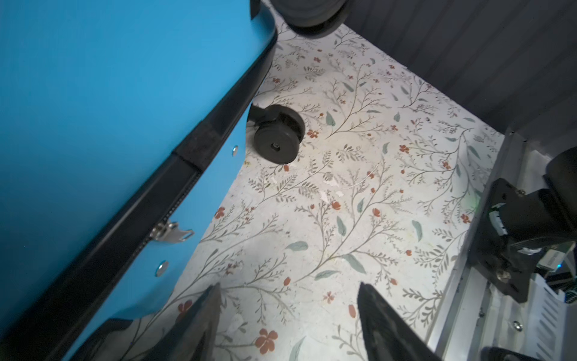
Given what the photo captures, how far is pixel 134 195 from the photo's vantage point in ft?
0.283

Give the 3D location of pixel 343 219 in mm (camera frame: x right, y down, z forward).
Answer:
(69, 45, 253)

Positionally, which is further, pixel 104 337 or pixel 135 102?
pixel 104 337

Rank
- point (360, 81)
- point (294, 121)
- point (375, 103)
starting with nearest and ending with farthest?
1. point (294, 121)
2. point (375, 103)
3. point (360, 81)

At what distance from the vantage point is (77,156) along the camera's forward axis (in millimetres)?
62

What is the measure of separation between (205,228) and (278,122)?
136 millimetres

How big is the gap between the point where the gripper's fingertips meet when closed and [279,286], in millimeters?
116

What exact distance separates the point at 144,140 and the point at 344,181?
0.244 m

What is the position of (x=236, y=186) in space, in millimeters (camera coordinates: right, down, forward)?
(-64, 6, 244)

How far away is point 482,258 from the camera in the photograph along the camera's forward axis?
0.856 ft

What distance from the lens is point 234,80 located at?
0.468 feet

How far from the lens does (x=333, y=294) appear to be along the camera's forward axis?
20.7 centimetres

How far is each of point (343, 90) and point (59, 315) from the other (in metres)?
0.427

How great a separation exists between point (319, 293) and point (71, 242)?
0.193 metres

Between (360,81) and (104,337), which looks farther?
(360,81)

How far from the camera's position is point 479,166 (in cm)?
36.5

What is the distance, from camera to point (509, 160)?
0.402 metres

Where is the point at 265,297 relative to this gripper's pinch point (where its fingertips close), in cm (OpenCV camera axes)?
(-2.2, 5.3, 9.8)

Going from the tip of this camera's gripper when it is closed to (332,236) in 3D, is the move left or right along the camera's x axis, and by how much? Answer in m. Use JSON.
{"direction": "right", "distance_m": 0.052}

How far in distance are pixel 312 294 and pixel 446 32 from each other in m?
0.613

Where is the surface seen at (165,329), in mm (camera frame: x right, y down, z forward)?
(-102, 115, 166)

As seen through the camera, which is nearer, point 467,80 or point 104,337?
point 104,337

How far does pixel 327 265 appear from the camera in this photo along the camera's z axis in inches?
8.69

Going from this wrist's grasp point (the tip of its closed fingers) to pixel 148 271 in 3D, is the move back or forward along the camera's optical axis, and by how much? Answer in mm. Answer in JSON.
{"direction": "forward", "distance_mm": 33}

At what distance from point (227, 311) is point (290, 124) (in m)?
0.198

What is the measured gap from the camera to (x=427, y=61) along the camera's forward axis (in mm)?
520

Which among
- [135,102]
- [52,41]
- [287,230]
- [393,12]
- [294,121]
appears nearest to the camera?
[52,41]
